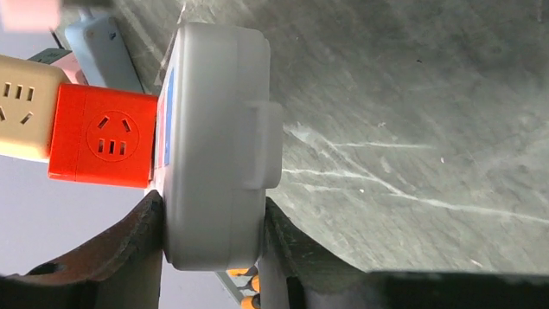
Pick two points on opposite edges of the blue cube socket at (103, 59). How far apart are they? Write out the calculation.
Real span ≈ 4.8 cm
Edges: (82, 69), (126, 50)
Span in the image = √((126 - 82)² + (69 - 50)²) = 48 px
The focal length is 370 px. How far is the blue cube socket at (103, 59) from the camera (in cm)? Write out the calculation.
Distance from the camera = focal length × real span / span in the image = 370 × 4.8 / 48 = 37.0 cm
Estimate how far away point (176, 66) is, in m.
0.119
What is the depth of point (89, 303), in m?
0.062
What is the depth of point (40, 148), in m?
0.223
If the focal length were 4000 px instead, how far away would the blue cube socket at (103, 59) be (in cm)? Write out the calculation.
Distance from the camera = focal length × real span / span in the image = 4000 × 4.8 / 48 = 400.0 cm
